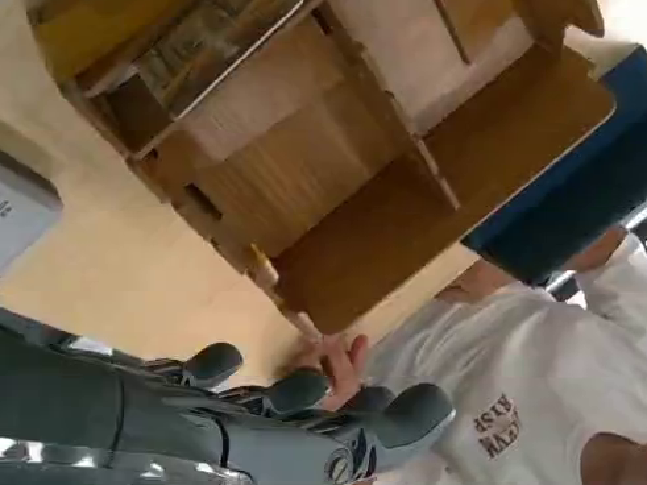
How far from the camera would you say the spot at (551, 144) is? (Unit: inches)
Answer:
11.2 in
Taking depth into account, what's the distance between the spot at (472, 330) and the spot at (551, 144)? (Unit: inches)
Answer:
24.7 in
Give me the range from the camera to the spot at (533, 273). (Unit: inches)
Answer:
18.9 in
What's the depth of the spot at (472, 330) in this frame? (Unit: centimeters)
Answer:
87.4 cm
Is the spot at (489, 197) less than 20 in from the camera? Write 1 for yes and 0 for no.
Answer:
1
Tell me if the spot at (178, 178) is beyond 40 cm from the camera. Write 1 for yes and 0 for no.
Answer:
0
